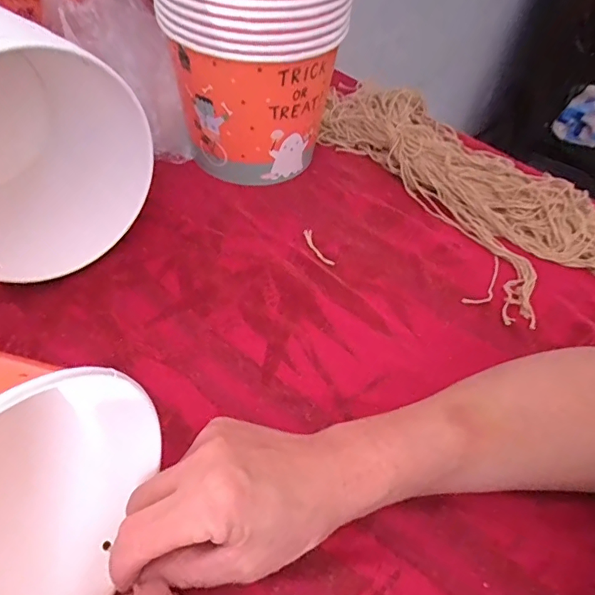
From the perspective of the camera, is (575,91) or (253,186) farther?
(575,91)

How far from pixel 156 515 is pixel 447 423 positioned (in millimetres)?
163

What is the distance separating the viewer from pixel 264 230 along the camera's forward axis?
443mm

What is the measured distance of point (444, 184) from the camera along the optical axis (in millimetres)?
475

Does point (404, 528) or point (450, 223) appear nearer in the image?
point (404, 528)

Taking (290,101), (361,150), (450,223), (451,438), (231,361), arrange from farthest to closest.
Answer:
1. (361,150)
2. (450,223)
3. (290,101)
4. (231,361)
5. (451,438)

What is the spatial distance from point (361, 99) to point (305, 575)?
492 mm

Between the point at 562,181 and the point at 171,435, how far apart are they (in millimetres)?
408

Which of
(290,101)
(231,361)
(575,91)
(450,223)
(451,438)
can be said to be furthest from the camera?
(575,91)

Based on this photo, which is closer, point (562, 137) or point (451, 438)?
point (451, 438)

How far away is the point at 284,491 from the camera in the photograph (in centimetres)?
24.0

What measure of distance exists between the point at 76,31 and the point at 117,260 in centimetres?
20.1

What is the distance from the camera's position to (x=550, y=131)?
5.388 ft

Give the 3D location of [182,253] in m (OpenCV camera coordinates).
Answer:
(-0.099, -0.037, 0.418)

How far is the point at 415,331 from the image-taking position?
0.386m

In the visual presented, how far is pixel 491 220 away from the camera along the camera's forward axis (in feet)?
1.519

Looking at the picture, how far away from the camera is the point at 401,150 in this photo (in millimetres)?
499

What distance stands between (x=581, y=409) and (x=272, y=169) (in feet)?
1.089

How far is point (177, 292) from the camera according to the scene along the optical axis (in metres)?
0.392

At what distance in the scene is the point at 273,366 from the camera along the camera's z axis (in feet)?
1.163

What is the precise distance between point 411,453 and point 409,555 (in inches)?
2.48

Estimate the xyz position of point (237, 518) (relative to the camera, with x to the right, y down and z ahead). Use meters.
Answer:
(-0.028, 0.102, 0.224)

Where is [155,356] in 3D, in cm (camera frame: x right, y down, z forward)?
(-10.2, 4.2, 35.1)
